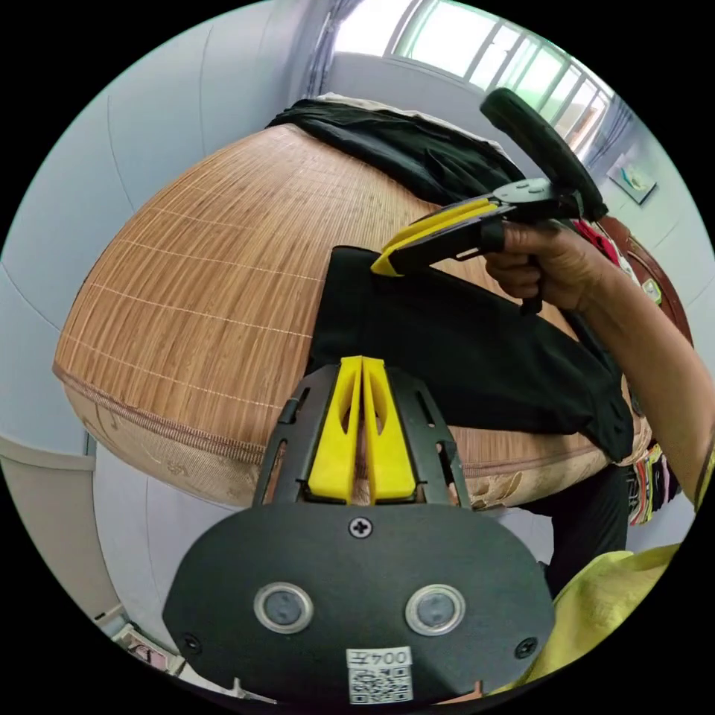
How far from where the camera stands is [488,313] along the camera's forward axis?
0.342 m

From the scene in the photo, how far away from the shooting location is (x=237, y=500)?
215 mm

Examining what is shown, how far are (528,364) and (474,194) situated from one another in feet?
1.970

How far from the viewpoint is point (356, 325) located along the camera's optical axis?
0.277 meters

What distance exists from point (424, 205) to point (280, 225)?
1.456ft

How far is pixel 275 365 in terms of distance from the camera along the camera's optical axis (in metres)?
0.247

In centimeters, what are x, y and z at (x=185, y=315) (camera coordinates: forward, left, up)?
(23.2, 24.5, 6.8)

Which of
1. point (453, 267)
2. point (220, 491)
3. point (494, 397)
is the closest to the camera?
point (220, 491)

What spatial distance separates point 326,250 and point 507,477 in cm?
49.9

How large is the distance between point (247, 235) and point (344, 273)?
0.676 feet

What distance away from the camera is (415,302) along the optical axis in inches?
12.24

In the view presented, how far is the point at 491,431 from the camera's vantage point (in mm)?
287

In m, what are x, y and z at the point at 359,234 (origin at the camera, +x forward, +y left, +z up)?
(0.379, 0.000, 0.262)

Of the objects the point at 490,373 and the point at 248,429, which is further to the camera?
the point at 490,373

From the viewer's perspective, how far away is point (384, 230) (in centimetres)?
40.6

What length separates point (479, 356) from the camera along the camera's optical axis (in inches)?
12.33

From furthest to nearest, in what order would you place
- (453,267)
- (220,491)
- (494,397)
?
(453,267) → (494,397) → (220,491)

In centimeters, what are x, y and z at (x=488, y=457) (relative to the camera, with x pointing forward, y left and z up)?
(26.9, -20.1, -14.5)

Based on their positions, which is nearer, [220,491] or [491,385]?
[220,491]

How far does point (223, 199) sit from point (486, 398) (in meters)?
0.647

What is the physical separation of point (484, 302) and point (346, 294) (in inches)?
10.22

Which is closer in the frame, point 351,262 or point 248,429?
point 248,429

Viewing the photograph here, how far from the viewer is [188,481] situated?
0.207 metres
